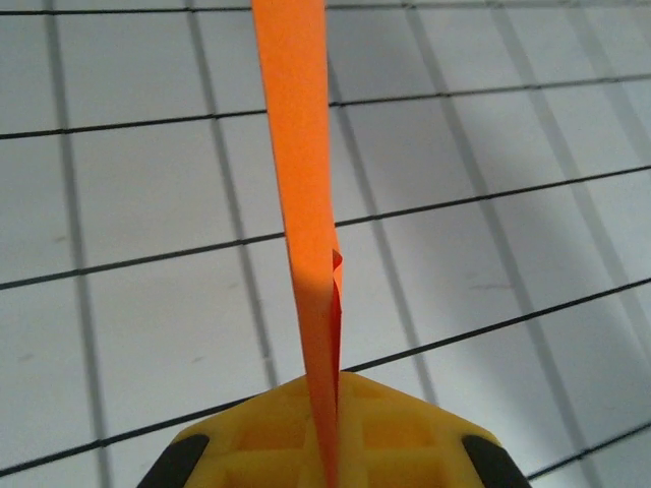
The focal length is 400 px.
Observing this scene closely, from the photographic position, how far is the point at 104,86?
28.5cm

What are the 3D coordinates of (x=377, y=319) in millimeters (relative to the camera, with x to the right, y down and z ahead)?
(38, 51, 279)

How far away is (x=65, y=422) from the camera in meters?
0.221

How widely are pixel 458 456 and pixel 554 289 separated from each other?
30.9 cm

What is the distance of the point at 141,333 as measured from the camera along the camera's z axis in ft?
0.797

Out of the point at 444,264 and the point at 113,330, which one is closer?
the point at 113,330

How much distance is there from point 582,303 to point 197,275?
29.7cm

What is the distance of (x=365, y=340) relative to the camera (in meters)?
0.273

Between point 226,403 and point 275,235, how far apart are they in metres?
0.112

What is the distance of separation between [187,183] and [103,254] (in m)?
0.071

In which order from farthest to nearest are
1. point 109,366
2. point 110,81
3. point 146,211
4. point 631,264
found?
point 631,264 > point 110,81 > point 146,211 > point 109,366

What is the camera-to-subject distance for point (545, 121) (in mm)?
372

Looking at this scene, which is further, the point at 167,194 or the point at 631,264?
the point at 631,264

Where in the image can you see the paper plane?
(294,153)

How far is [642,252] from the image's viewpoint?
1.152 feet

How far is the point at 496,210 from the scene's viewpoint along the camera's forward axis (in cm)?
32.9

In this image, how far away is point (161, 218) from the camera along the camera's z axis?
0.266 m

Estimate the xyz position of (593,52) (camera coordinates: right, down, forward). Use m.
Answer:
(0.284, -0.204, 0.419)
